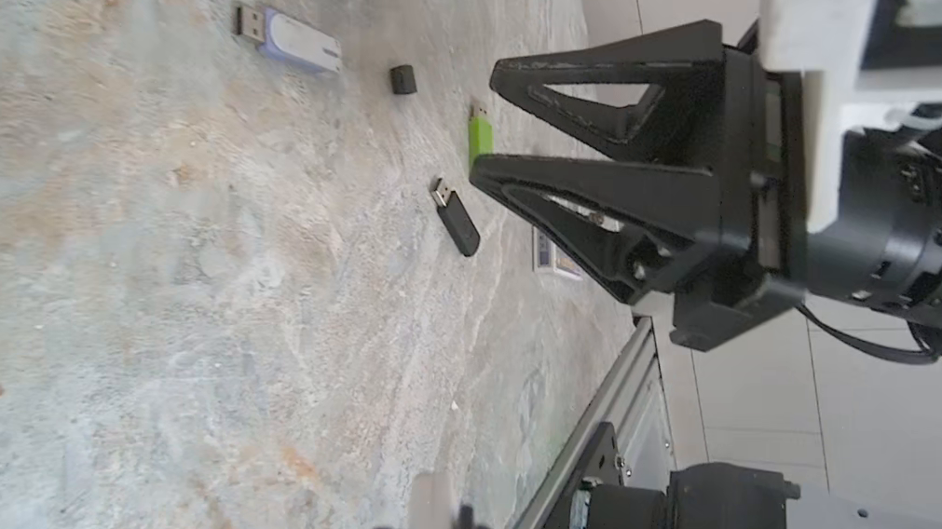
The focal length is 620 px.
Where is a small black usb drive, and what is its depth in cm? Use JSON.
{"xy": [455, 217], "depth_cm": 37.6}
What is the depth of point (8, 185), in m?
0.177
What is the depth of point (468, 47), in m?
0.422
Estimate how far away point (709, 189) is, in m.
0.192
